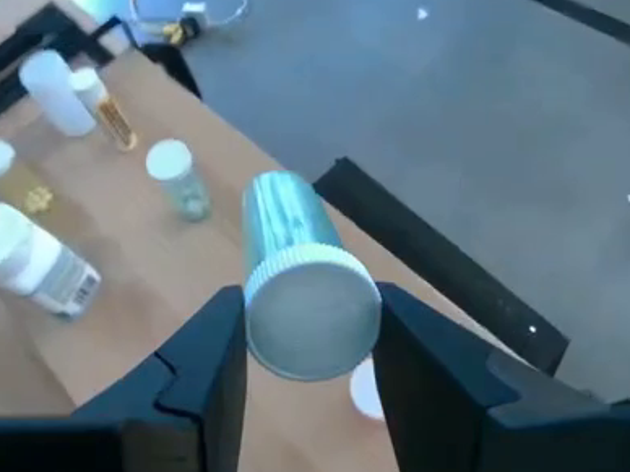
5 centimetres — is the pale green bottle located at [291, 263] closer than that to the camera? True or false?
false
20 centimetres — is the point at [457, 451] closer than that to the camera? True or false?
true
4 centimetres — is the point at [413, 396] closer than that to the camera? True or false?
false
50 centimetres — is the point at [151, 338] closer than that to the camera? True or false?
true
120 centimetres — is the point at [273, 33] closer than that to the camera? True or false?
false
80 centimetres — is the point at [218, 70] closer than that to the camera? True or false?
false
